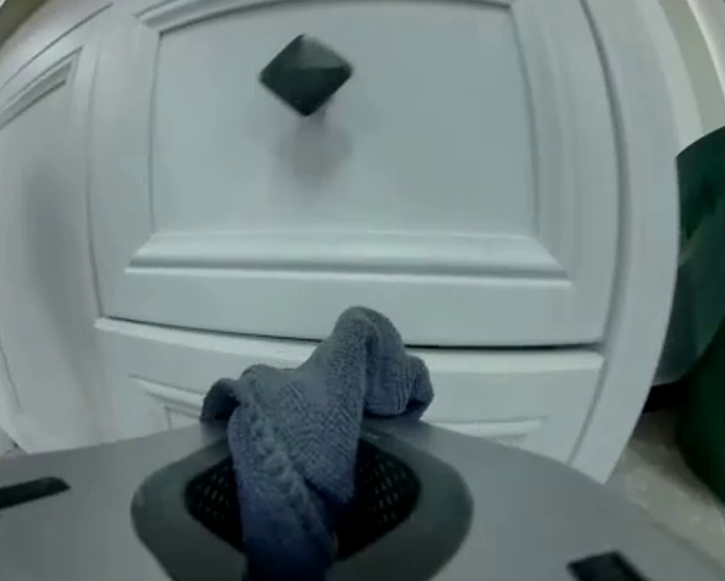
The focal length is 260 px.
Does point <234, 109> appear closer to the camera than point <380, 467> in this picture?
no
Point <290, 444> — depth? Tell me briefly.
Estimated at 0.068m.
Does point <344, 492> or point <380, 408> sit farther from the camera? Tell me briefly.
The farther one is point <380, 408>.
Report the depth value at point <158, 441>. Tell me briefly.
Looks like 0.061m.
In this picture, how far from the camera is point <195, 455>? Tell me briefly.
About 0.060m from the camera.
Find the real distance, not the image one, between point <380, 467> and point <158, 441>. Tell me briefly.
My estimate is 0.069m.
